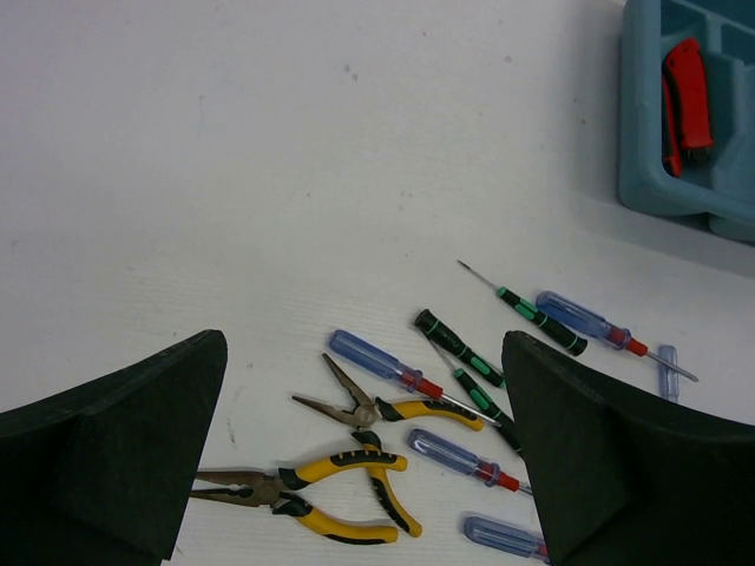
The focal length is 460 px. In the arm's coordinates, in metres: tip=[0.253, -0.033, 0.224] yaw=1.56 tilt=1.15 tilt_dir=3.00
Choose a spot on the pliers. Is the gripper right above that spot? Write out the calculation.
Pliers: pixel (250, 488)
Going straight down, the gripper lands at: (293, 378)
Gap right in the image ≈ -0.028 m
Gap up in the image ≈ -0.079 m
Image right, in the arm's axes = (cos(yaw), sin(yaw)) = (cos(1.56), sin(1.56)) = (0.011, 1.000)
Image up, in the arm's axes = (-sin(yaw), cos(yaw)) = (-1.000, 0.011)
Move = gap right × image right + gap up × image up = -0.028 × (0.011, 1.000) + (-0.079) × (-1.000, 0.011) = (0.079, -0.029) m
Goal = tip + move = (0.253, -0.033) + (0.079, -0.029) = (0.332, -0.062) m
Length of the move = √(0.079² + (-0.029)²) = 0.084 m
Lined up (within 0.02 m)? 0.084 ≥ 0.02, so no
